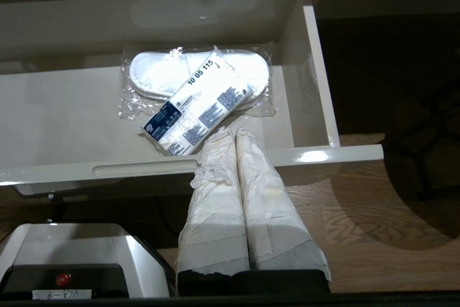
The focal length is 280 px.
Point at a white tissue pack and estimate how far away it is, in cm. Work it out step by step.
Location: (214, 91)
Opposite edges: (161, 147), (234, 70)
Span in pixels = sqrt((234 - 161)^2 + (147 - 70)^2) = 106 px
Real span ≈ 19.0 cm
Distance = focal length * real span / span in pixels = 280 * 19.0 / 106 = 50.2 cm
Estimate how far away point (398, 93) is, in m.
0.98
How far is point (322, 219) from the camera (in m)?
0.88
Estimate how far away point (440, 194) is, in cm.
81.9
